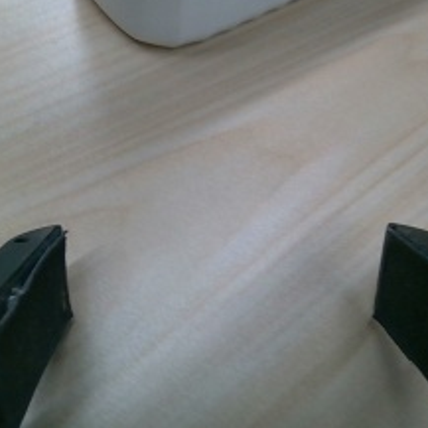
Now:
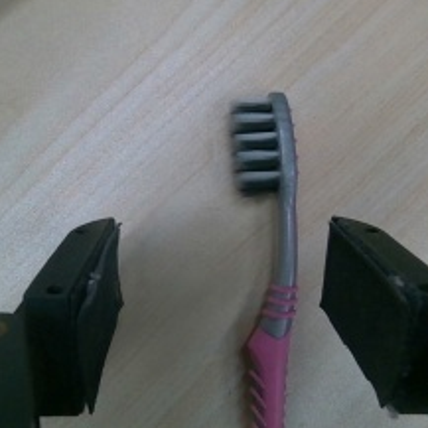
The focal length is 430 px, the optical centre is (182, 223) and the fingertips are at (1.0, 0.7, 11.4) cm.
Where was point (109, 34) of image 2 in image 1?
[380, 113]
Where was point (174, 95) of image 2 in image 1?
out of view
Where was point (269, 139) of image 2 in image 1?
out of view
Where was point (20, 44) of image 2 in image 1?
[298, 111]
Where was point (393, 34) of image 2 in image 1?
out of view
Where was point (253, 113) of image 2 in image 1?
out of view
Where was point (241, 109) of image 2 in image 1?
out of view
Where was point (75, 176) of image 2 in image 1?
[357, 231]
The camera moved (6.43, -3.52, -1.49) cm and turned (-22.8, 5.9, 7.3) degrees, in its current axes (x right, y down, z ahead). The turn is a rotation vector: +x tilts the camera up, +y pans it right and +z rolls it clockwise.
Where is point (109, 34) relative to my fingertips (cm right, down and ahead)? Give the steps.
In image 1: (380, 113)
Lens distortion: small
Corrected for the turn = (380, 113) rotated by (22.8, -5.9, -7.3) degrees = (335, -120)
Parallax in x = 335 − 109 = 226 px
Pixels from centre = 335 − 182 = 153 px
Depth = (focal length × move right − pixels from centre × move ahead) ÷ parallax = (430 × 6.43 − 153 × (-1.49)) ÷ 226 = (2764.9 − (-227.97)) ÷ 226 = 2992.87 ÷ 226 = 13.2 cm
Right of the camera = (x − centre x) × depth ÷ focal length = (109 − 182) × 13.2 ÷ 430 = -2.2 cm
Down from the camera = (y − centre y) × depth ÷ focal length = (34 − 223) × 13.2 ÷ 430 = -5.8 cm
From the fingertips = (right, down, depth) − fingertips = (-2.2, -5.8, 13.2) − (1.0, 0.7, 11.4) = (-3.2, -6.5, 1.8) cm
Between the fingers? no
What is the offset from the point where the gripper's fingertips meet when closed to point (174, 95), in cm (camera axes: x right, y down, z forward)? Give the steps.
In image 1: out of view, so can't triangulate
Depth by eye ≈ 13.2 cm
Right of the camera = (x − centre x) × depth ÷ focal length = (174 − 182) × 13.2 ÷ 430 = -0.2 cm
Down from the camera = (y − centre y) × depth ÷ focal length = (95 − 223) × 13.2 ÷ 430 = -3.9 cm
From the fingertips = (right, down, depth) − fingertips = (-0.2, -3.9, 13.2) − (1.0, 0.7, 11.4) = (-1.2, -4.6, 1.8) cm
Between the fingers? no
